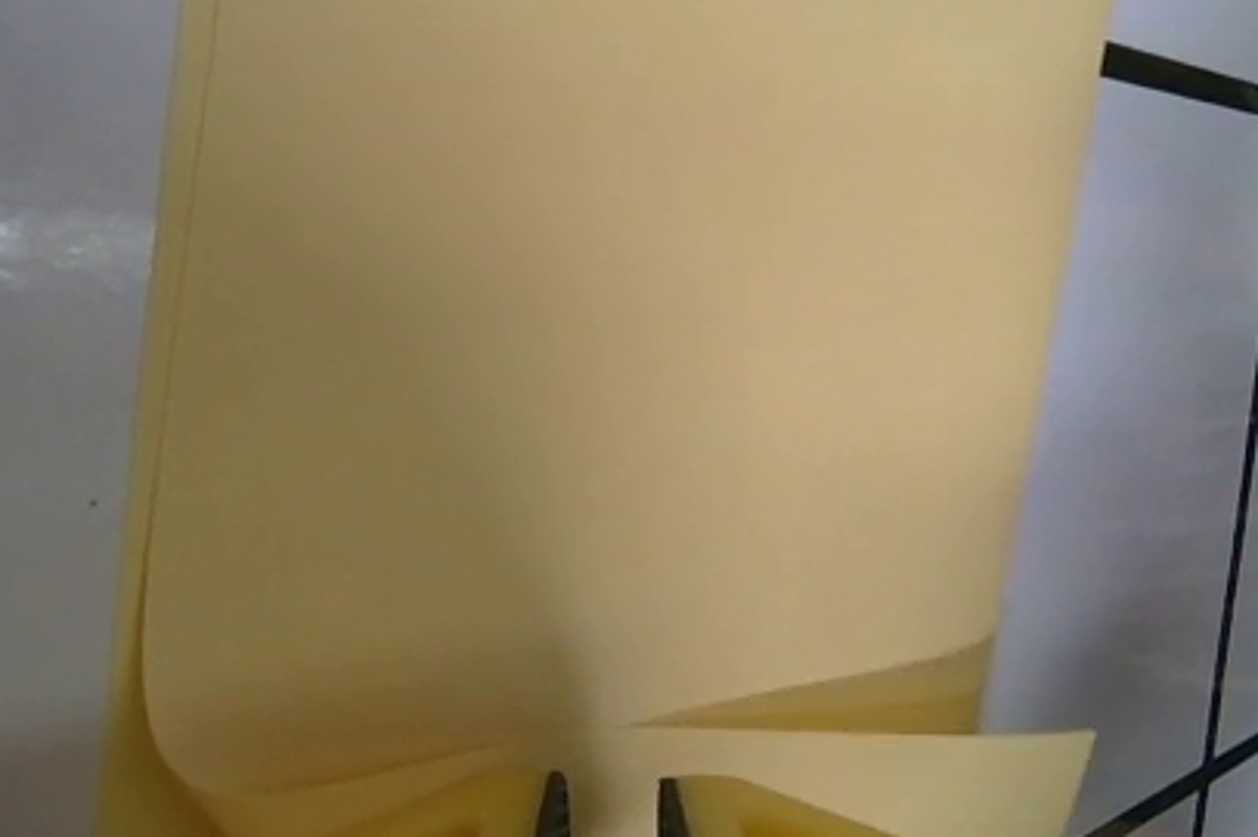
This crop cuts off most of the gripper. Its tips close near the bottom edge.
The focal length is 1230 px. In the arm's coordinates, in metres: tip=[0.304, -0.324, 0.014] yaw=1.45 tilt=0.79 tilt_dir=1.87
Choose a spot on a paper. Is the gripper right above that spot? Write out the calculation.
Paper: pixel (633, 252)
Going straight down, the gripper lands at: (569, 803)
Error right in the picture: about 0.006 m
Error up in the picture: about 0.043 m
Picture right, in the arm's axes = (cos(yaw), sin(yaw)) = (cos(1.45), sin(1.45)) = (0.121, 0.993)
Picture up, in the arm's axes = (-sin(yaw), cos(yaw)) = (-0.993, 0.121)
Move = error right * picture right + error up * picture up = 0.006 * (0.121, 0.993) + 0.043 * (-0.993, 0.121) = (-0.042, 0.011) m
Goal = tip + move = (0.304, -0.324) + (-0.042, 0.011) = (0.262, -0.313) m
Length of the move = sqrt((-0.042)^2 + 0.011^2) = 0.043 m
Lined up (within 0.02 m)? 0.043 >= 0.02, so no
